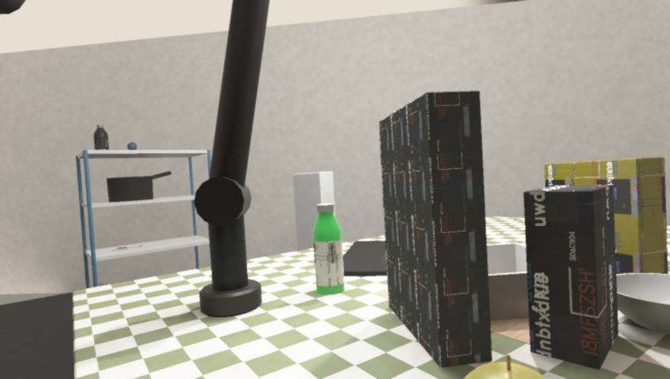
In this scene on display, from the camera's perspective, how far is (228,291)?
58.4 centimetres

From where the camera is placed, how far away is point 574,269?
375 millimetres

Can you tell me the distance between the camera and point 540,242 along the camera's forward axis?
1.299ft

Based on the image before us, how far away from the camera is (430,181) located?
382mm

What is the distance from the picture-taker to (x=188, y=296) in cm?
69.3

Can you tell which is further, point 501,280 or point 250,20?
point 250,20

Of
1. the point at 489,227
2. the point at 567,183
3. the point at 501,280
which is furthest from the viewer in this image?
the point at 489,227

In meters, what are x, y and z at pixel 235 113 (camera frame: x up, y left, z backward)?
(0.116, 0.151, -0.583)

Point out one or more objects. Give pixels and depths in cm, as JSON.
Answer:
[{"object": "box", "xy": [571, 272], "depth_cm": 37.7}, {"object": "bottle", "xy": [328, 252], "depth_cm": 65.0}]

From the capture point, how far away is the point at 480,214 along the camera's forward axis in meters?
0.389

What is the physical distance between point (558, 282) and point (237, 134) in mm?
461

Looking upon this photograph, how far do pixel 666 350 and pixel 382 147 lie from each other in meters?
0.390

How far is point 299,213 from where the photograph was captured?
6.516ft

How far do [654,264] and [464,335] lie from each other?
390mm

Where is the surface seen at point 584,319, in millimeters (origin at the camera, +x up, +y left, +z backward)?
(-127, -243, -372)

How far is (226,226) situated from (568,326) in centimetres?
45.6

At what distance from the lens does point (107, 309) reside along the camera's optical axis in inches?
25.45

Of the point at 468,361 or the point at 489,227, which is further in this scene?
the point at 489,227
